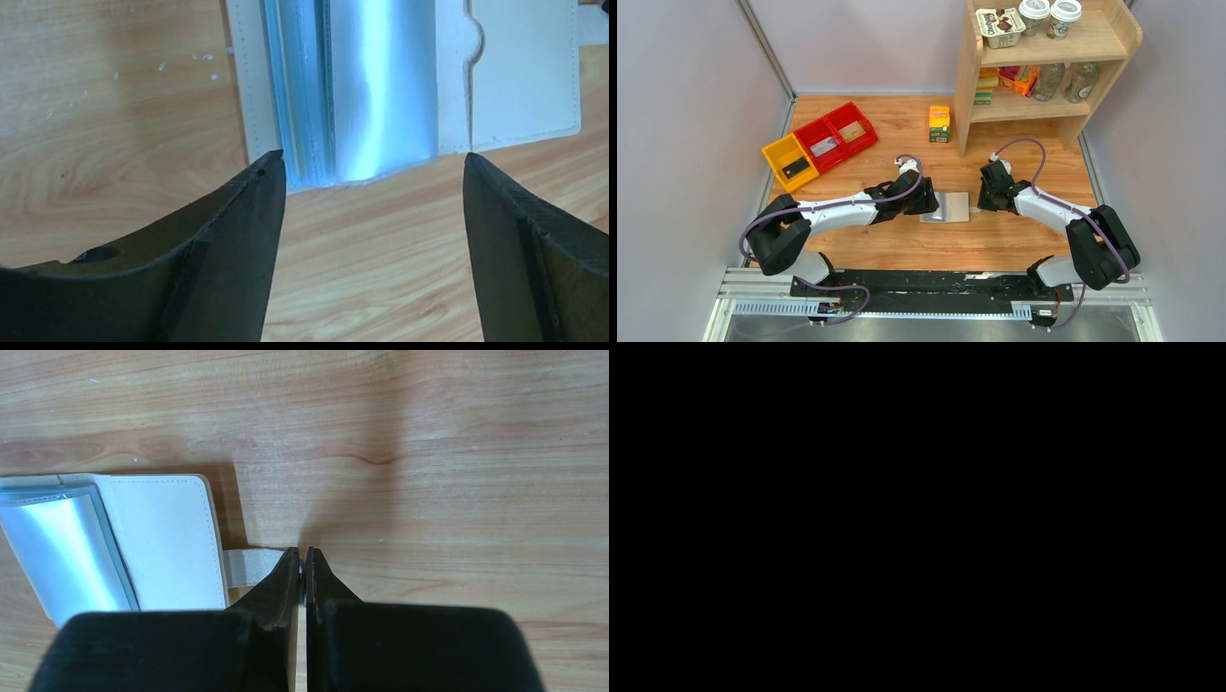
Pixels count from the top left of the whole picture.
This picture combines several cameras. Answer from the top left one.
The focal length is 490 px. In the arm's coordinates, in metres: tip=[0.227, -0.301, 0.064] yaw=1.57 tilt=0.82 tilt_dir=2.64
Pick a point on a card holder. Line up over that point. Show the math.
Card holder: pixel (523, 33)
Going straight down, the gripper lands at: (319, 128)
Error right in the picture ~ 0.105 m
Error up in the picture ~ 0.036 m
Picture right, in the arm's axes = (cos(yaw), sin(yaw)) = (cos(1.57), sin(1.57)) = (0.001, 1.000)
Picture up, in the arm's axes = (-sin(yaw), cos(yaw)) = (-1.000, 0.001)
Move = error right * picture right + error up * picture up = 0.105 * (0.001, 1.000) + 0.036 * (-1.000, 0.001) = (-0.036, 0.105) m
Goal = tip + move = (0.227, -0.301) + (-0.036, 0.105) = (0.191, -0.196) m
Distance to move = sqrt((-0.036)**2 + 0.105**2) = 0.111 m
Lined up already (within 0.02 m)? 0.111 >= 0.02, so no
